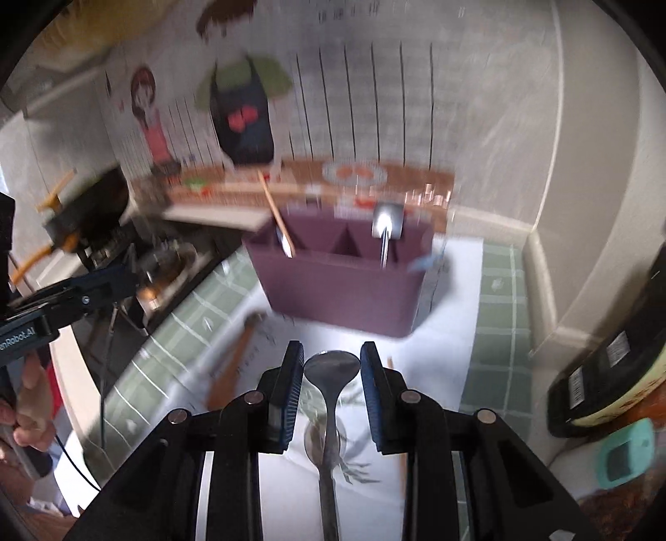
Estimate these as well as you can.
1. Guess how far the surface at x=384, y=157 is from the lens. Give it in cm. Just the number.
36.0
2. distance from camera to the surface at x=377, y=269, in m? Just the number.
0.214
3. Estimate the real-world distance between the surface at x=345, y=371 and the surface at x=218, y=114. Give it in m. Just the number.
0.552
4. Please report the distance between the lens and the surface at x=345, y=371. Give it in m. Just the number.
0.127
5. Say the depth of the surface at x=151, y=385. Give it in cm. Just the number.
24.5
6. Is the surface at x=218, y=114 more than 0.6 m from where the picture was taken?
No
